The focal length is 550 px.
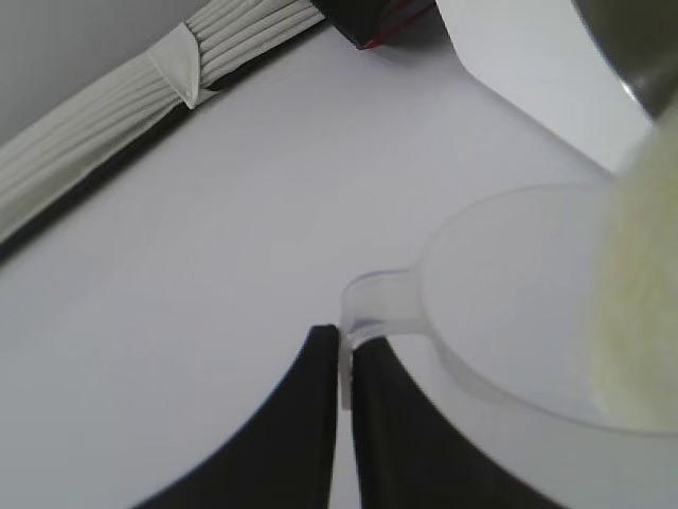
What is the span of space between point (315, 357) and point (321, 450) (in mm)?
30

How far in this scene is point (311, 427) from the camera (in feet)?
0.262

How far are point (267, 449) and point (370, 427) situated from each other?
1.6 centimetres

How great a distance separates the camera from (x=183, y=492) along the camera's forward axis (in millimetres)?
63

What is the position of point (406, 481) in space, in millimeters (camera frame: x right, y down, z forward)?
(7, 29, 65)

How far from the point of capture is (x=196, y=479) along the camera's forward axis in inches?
2.60

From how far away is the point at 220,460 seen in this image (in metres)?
0.071

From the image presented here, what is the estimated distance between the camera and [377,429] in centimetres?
8.0

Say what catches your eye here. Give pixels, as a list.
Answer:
- ribbed white strip [128, 117]

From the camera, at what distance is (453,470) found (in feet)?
0.225

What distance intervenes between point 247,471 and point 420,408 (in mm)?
31

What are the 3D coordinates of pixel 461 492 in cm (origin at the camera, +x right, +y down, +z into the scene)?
(1.3, 2.9, 6.3)

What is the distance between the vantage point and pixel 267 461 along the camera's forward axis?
7.0 cm

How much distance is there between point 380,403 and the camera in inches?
3.42
